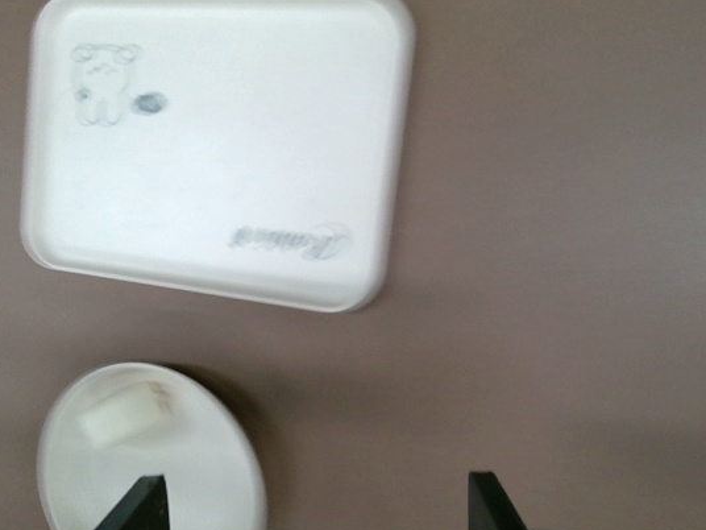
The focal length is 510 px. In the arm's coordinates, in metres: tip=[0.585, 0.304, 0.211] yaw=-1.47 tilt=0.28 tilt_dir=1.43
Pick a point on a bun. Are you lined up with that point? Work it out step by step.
Bun: pixel (125, 412)
Spot straight below the gripper: (412, 364)
Gap right in the picture ≈ -0.212 m
Gap up in the picture ≈ -0.037 m
Picture right, in the arm's axes = (cos(yaw), sin(yaw)) = (cos(-1.47), sin(-1.47)) = (0.101, -0.995)
Picture up, in the arm's axes = (-sin(yaw), cos(yaw)) = (0.995, 0.101)
Move = gap right × picture right + gap up × picture up = -0.212 × (0.101, -0.995) + (-0.037) × (0.995, 0.101) = (-0.058, 0.207) m
Target = tip + move = (0.585, 0.304) + (-0.058, 0.207) = (0.527, 0.511) m
Distance to move = √((-0.058)² + 0.207²) = 0.215 m
Lined up (within 0.02 m)? 0.215 ≥ 0.02, so no
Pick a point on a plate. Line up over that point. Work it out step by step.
Plate: pixel (191, 492)
Spot straight below the gripper: (412, 364)
Gap right in the picture ≈ -0.176 m
Gap up in the picture ≈ -0.107 m
Picture right, in the arm's axes = (cos(yaw), sin(yaw)) = (cos(-1.47), sin(-1.47)) = (0.101, -0.995)
Picture up, in the arm's axes = (-sin(yaw), cos(yaw)) = (0.995, 0.101)
Move = gap right × picture right + gap up × picture up = -0.176 × (0.101, -0.995) + (-0.107) × (0.995, 0.101) = (-0.124, 0.164) m
Target = tip + move = (0.585, 0.304) + (-0.124, 0.164) = (0.461, 0.468) m
Distance to move = √((-0.124)² + 0.164²) = 0.206 m
Lined up before the move (within 0.02 m)? 0.206 ≥ 0.02, so no
